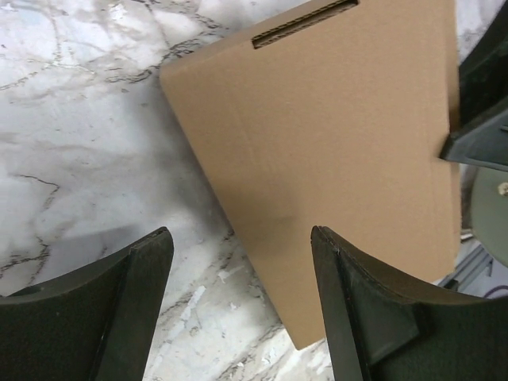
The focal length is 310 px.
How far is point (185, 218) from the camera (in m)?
0.17
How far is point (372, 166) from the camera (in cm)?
17.2
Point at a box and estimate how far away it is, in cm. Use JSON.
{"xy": [313, 114], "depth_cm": 14.9}
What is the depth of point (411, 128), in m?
0.17
